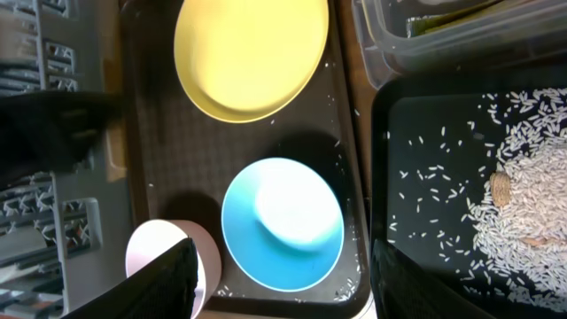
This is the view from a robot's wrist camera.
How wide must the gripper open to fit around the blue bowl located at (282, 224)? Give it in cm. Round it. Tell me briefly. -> 12 centimetres, roughly.
